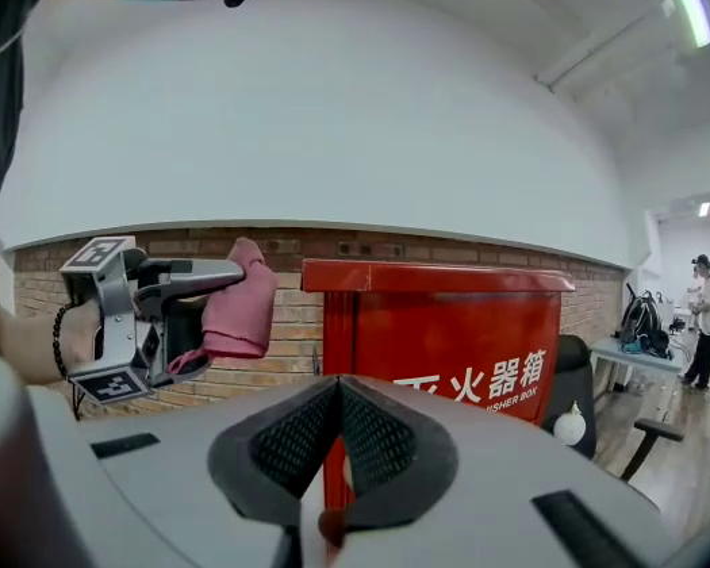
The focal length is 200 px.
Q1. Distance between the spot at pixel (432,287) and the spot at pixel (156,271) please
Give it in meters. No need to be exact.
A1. 0.25

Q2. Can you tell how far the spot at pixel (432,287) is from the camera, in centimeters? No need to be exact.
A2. 16

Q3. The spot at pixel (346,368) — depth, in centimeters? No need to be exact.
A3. 16

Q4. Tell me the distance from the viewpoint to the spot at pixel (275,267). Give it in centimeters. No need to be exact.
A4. 65

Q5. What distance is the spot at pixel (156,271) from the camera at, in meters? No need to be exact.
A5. 0.14

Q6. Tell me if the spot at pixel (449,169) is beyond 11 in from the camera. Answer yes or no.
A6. Yes

